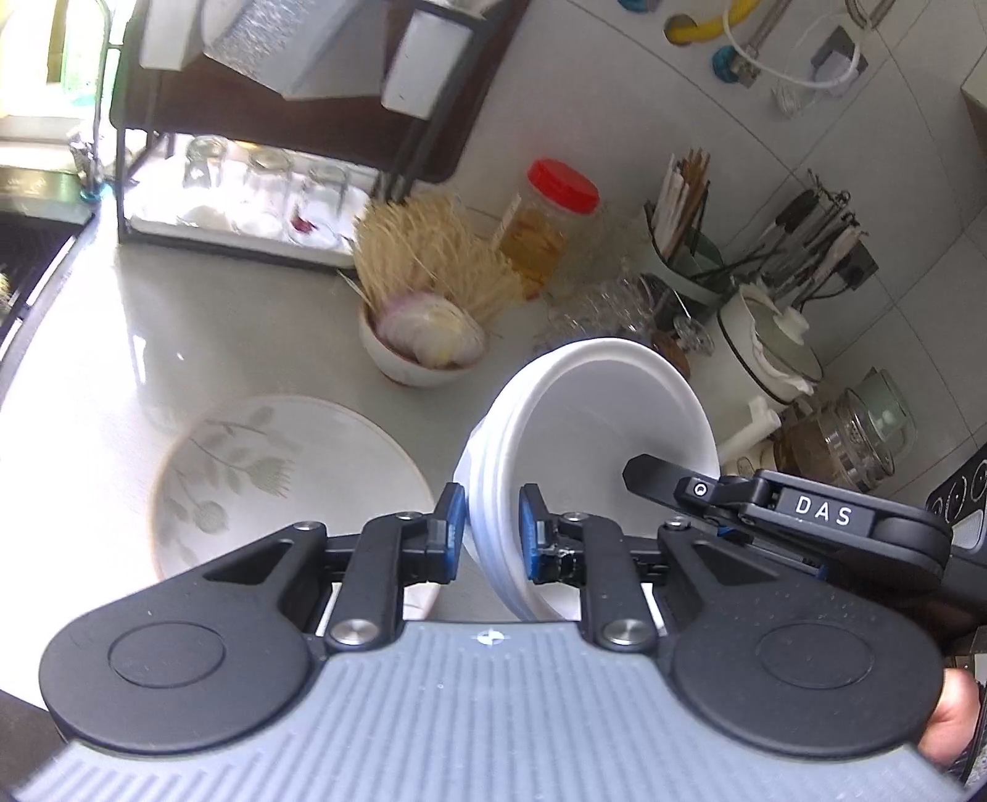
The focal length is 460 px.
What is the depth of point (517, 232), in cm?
53.5
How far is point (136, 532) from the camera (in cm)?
22.9
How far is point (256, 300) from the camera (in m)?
0.391
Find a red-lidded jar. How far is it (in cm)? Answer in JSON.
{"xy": [556, 198], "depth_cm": 49.0}
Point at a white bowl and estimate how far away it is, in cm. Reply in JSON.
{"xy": [265, 463], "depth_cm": 28.6}
